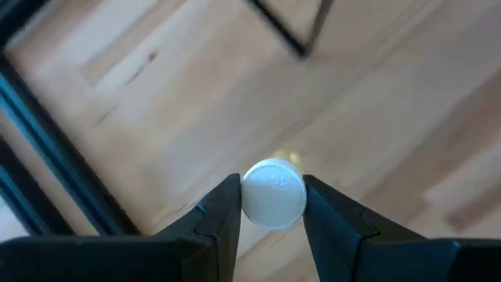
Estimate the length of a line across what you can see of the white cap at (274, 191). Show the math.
Physical span ≈ 2.7 cm
Endpoints: (274, 158), (274, 229)
Span in pixels = 229 − 158 = 71 px
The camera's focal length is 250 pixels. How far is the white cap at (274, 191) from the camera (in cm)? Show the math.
Distance = focal length × physical span / span in pixels = 250 × 2.7 / 71 = 9.5 cm
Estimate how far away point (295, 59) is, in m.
0.223
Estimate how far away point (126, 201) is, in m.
0.243
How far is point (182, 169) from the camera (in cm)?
23.7
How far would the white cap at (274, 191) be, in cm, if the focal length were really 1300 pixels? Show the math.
Distance = focal length × physical span / span in pixels = 1300 × 2.7 / 71 = 49.4 cm
